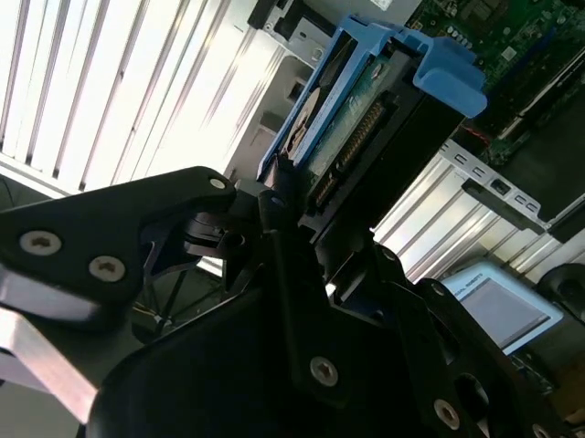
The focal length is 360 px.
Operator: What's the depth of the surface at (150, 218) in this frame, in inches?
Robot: about 3.4 in
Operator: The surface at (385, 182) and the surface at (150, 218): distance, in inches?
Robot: about 2.9 in
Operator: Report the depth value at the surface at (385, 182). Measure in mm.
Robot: about 120 mm
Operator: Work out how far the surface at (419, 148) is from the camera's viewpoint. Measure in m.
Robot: about 0.113 m
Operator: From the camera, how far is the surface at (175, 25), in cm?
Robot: about 42.4 cm
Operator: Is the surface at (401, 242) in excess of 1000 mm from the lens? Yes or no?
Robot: no
